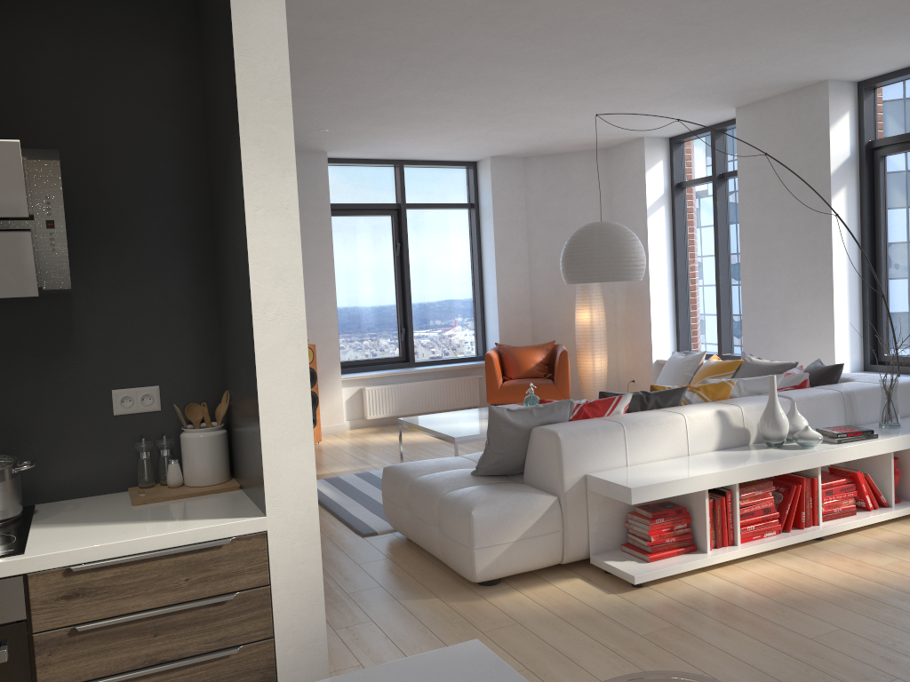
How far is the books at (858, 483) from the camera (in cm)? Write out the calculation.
Endpoints: (832, 466), (872, 510)
True size ≈ 34.2 cm
Size in pixels = √((872 − 832)² + (510 − 466)²) = 59 px
Focal length ≈ 790 px
Depth = focal length × true size / size in pixels = 790 × 34.2 / 59 = 457.9 cm
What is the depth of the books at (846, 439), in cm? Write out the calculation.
Endpoints: (822, 440), (876, 438)
True size ≈ 31.1 cm
Size in pixels = √((876 − 822)² + (440 − 438)²) = 54 px
Depth = focal length × true size / size in pixels = 790 × 31.1 / 54 = 455.0 cm
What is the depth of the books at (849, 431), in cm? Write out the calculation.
Endpoints: (817, 431), (874, 432)
True size ≈ 32.2 cm
Size in pixels = √((874 − 817)² + (432 − 431)²) = 57 px
Depth = focal length × true size / size in pixels = 790 × 32.2 / 57 = 446.3 cm
